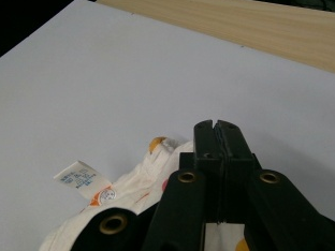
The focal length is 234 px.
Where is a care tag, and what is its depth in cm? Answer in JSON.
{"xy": [83, 180], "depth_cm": 14.9}
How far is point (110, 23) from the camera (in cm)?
34.7
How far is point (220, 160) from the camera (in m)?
0.081
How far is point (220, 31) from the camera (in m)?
0.286
